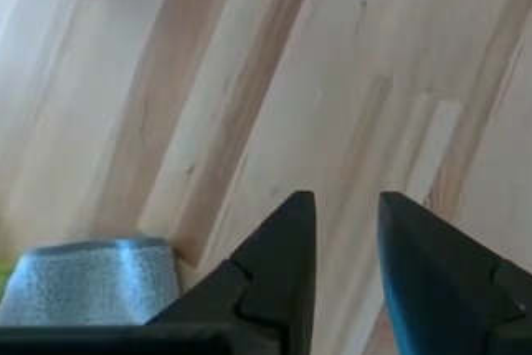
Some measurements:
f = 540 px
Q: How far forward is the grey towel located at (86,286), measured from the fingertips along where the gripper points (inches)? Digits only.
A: 5.1
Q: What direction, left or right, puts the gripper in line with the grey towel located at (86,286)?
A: left
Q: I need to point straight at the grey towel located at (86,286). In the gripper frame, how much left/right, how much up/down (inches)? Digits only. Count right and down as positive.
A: (-4.8, 4.5)
